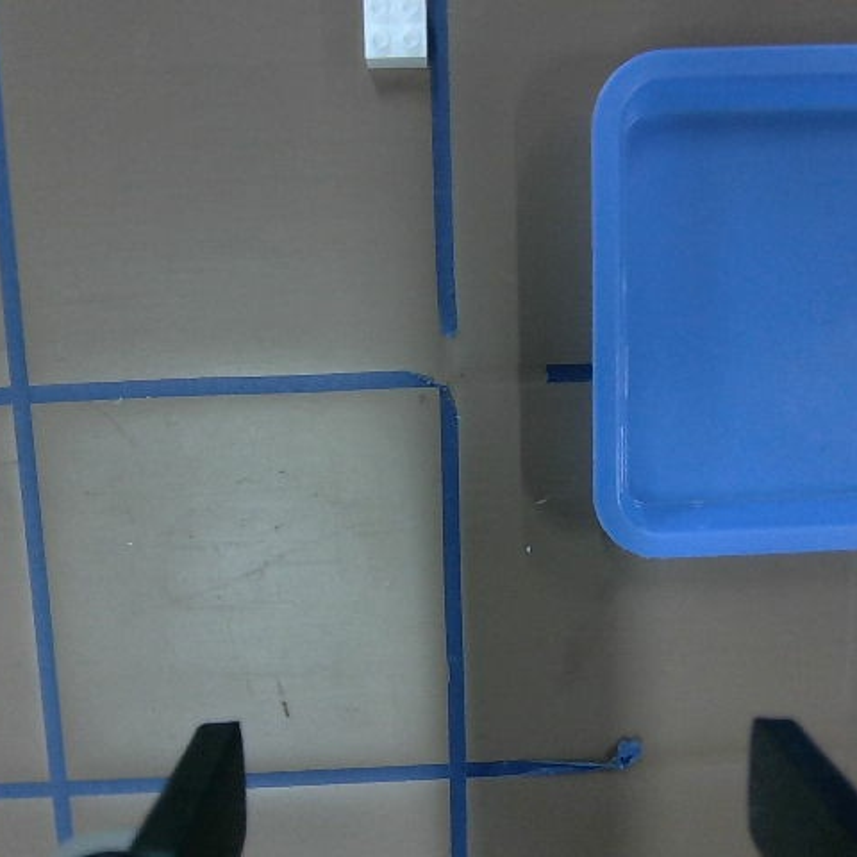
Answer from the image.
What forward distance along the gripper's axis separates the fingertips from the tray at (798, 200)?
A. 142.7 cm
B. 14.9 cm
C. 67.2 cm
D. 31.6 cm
D
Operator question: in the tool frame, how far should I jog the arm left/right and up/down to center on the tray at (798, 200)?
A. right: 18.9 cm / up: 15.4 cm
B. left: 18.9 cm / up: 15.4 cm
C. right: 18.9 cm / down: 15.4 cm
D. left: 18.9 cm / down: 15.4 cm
A
